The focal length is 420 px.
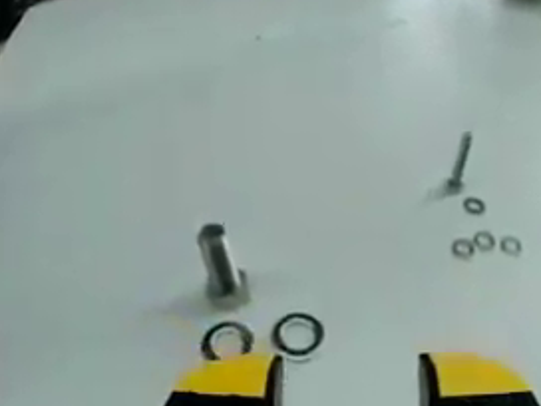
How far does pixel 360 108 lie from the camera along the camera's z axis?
447 millimetres

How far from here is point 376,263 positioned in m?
0.30

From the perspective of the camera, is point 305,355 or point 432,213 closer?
point 305,355

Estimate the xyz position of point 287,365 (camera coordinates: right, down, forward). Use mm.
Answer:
(8, 103, 255)

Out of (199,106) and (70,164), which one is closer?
(70,164)

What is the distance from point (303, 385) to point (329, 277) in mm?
84

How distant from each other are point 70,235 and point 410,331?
288 millimetres

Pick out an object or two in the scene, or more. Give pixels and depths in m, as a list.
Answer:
- thick stud (219, 261): 0.259 m
- white table (279, 62): 0.533 m

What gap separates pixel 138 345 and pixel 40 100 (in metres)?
0.42

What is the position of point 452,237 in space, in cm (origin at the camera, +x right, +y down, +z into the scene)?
(14.4, 3.0, 31.3)

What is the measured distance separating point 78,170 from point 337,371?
1.043ft

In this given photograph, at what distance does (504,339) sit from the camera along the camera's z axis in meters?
0.24

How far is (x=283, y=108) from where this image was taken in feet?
1.49

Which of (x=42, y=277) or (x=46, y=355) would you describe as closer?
(x=46, y=355)

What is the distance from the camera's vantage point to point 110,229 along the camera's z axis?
1.141ft

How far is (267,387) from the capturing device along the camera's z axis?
0.09m

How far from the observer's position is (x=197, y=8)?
2.360ft

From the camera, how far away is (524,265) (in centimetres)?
28.4
